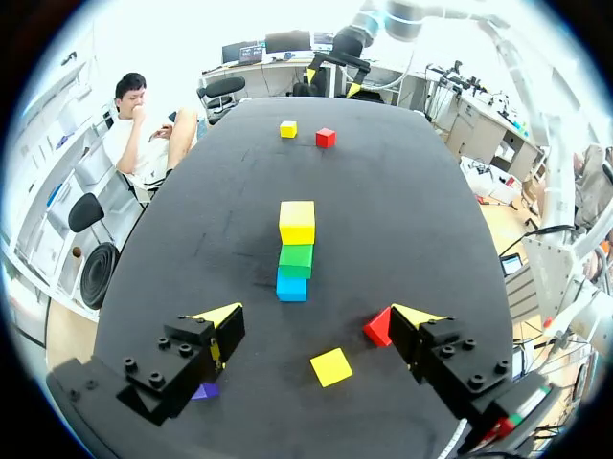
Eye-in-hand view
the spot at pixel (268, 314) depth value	0.21 m
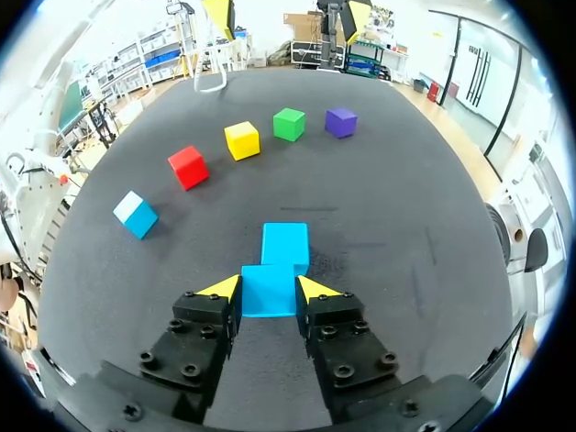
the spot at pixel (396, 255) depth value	0.15 m
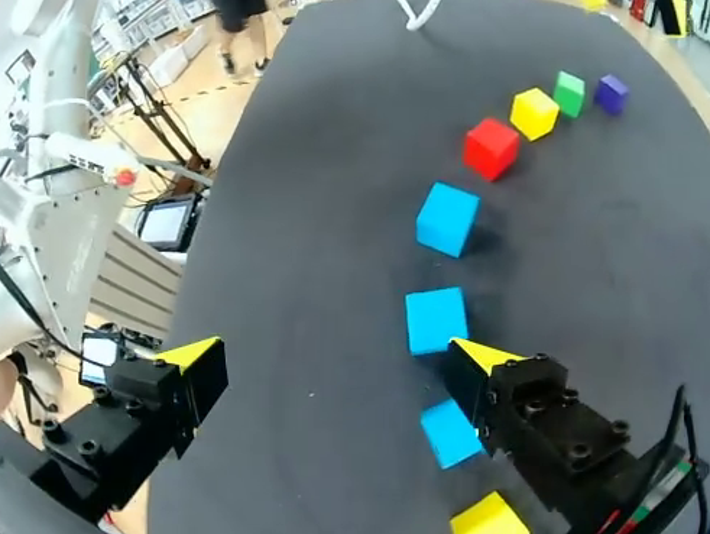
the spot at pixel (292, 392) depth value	0.18 m
